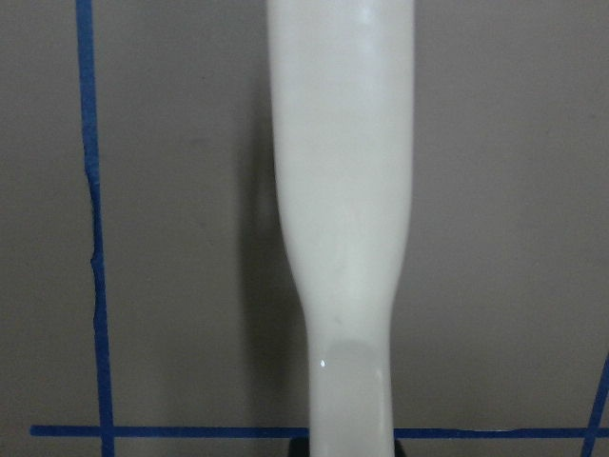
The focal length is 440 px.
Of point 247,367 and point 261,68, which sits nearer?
point 261,68

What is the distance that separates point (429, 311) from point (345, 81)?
26.0cm

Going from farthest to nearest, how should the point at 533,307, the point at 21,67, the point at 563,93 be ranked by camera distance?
1. the point at 533,307
2. the point at 563,93
3. the point at 21,67

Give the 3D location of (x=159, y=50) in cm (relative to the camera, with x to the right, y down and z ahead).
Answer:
(-9.4, -11.3, 28.2)

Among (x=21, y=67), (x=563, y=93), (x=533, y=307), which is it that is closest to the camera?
(x=21, y=67)

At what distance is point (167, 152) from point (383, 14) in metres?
0.213

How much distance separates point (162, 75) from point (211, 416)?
0.259 m

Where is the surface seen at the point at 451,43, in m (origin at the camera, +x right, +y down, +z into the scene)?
(0.097, -0.122, 0.291)

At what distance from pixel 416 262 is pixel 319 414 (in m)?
0.214

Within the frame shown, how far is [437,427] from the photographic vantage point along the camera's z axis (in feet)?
1.202

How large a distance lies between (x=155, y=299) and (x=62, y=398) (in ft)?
0.367

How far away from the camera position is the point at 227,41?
0.283 metres

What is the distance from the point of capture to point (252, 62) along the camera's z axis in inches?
11.30

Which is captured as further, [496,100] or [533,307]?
[533,307]

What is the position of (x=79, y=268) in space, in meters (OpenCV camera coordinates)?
(-0.162, 0.030, 0.315)

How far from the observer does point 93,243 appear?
31.1cm

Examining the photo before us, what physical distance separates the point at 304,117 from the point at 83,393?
320 mm

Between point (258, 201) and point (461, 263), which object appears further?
point (461, 263)

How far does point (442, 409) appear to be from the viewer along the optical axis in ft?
1.190

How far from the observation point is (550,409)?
0.369 meters

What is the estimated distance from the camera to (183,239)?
1.031ft

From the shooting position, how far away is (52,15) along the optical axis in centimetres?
27.3

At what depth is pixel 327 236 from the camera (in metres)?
0.124
